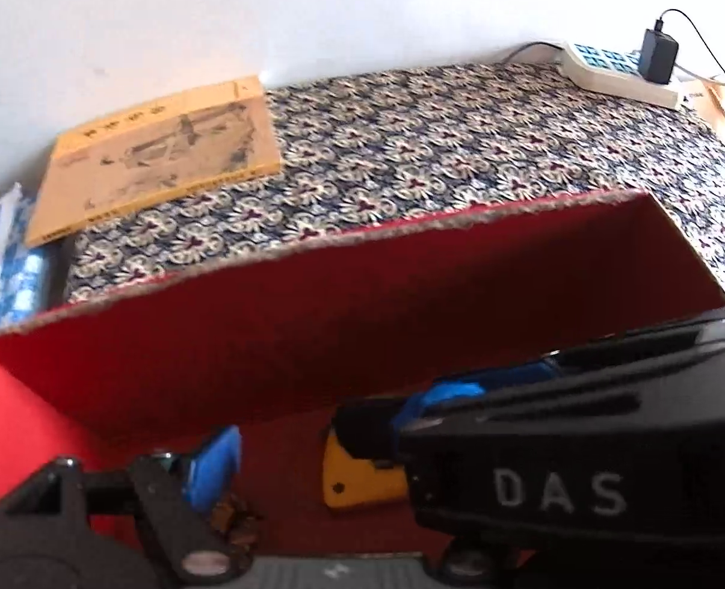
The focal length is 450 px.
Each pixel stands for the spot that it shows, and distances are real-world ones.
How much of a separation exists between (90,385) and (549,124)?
17.54 inches

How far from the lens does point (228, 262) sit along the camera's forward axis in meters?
0.139

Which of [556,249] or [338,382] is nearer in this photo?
[556,249]

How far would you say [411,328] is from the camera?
0.644 ft

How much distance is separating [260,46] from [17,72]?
274mm

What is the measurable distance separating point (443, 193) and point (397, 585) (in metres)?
0.320

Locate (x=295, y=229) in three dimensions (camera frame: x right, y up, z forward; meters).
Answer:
(-0.048, 0.048, 0.324)

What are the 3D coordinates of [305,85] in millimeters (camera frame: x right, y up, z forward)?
(-60, 231, 455)

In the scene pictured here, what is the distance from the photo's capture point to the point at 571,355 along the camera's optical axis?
4.94 inches

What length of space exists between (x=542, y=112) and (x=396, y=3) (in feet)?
0.644

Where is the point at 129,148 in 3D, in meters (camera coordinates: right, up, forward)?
(-0.225, 0.147, 0.381)

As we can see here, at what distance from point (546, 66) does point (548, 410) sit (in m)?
0.573

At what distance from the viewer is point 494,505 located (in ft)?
0.214

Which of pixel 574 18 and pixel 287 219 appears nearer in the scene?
pixel 287 219

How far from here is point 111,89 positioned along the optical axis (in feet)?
1.308

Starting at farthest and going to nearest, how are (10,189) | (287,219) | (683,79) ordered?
(683,79) > (10,189) > (287,219)

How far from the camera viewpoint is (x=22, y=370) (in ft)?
0.464

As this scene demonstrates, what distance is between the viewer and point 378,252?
15.3cm

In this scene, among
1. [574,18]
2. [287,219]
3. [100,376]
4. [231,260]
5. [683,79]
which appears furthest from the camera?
[683,79]

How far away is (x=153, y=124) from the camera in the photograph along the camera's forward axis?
1.313 ft

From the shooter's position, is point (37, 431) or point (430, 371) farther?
point (430, 371)

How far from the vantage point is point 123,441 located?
0.209m

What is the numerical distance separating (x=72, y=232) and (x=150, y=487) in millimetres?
349
